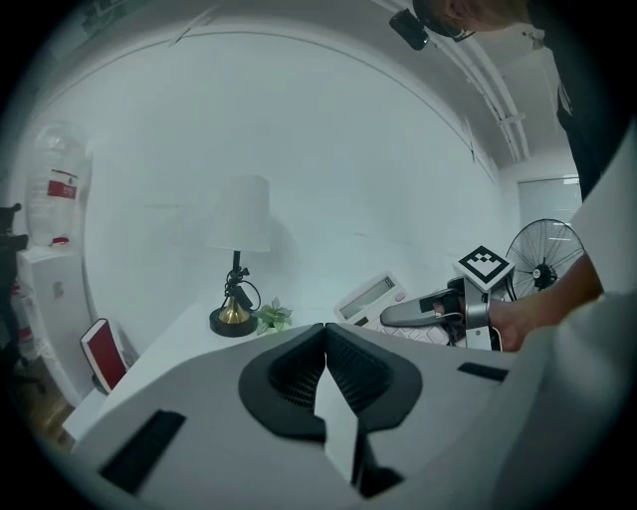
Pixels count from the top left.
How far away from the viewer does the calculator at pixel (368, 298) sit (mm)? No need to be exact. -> 231
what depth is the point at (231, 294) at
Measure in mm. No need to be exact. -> 334
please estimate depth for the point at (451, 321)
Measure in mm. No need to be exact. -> 147
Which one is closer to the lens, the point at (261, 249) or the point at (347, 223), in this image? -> point at (261, 249)
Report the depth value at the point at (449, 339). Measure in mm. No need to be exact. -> 151
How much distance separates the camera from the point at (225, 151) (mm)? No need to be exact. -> 406
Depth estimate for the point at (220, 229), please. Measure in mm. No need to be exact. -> 276
